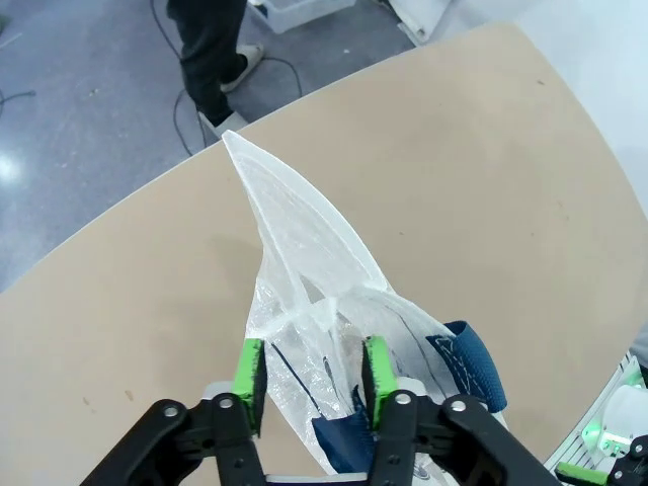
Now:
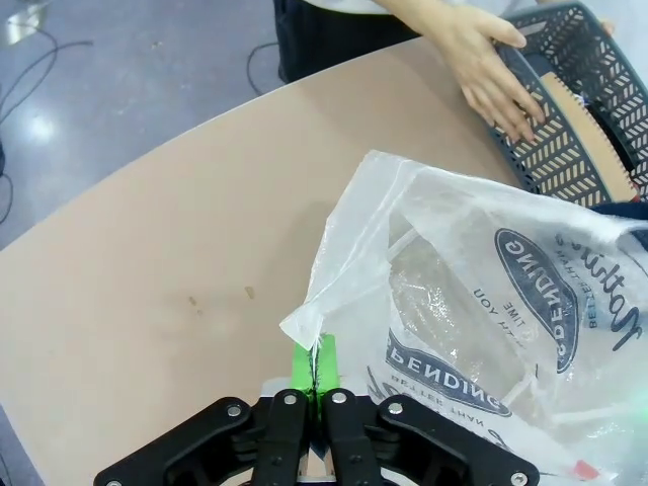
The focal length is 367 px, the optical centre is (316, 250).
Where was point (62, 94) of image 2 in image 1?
[9, 148]
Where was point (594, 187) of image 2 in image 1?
hidden
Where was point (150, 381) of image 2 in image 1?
[65, 468]
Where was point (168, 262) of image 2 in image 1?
[61, 369]
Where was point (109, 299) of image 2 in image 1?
[24, 399]
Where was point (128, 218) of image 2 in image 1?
[26, 328]
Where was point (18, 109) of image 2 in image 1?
out of view
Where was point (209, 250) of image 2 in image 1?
[91, 358]
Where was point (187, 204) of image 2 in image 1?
[70, 315]
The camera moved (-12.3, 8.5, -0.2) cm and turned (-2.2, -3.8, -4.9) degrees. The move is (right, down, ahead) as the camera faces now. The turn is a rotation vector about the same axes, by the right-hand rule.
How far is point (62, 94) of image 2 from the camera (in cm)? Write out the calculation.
Same point in image 1: (9, 148)
Lens distortion: too large to triangulate
Depth by eye ≈ 134.9 cm
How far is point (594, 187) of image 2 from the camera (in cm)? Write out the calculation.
Same point in image 1: hidden, so can't triangulate
Depth by eye ≈ 27.2 cm
